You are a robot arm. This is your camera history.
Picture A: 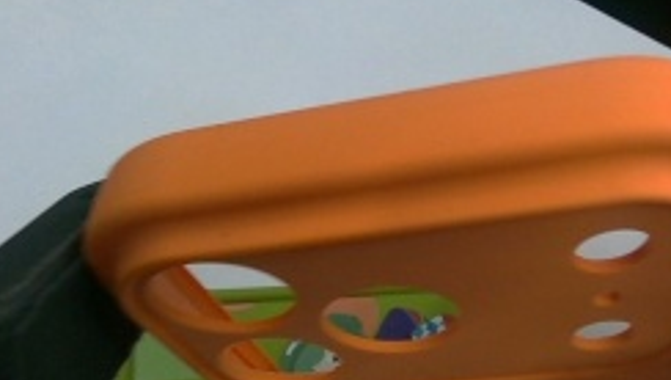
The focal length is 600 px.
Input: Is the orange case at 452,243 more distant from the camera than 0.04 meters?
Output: Yes
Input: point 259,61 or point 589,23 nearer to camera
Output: It's point 259,61.
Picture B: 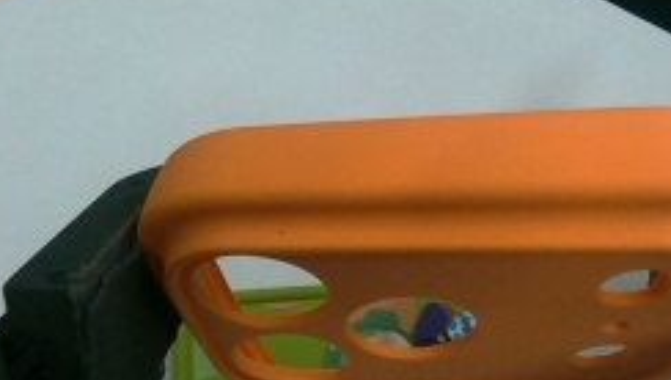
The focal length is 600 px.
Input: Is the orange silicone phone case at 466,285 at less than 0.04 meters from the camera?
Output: No
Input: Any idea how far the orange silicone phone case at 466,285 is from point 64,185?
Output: They're about 0.242 meters apart.
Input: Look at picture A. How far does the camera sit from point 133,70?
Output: I'd say 0.305 meters.
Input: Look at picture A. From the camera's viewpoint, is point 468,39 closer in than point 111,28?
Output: No
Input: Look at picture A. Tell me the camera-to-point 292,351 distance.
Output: I'd estimate 0.221 meters.
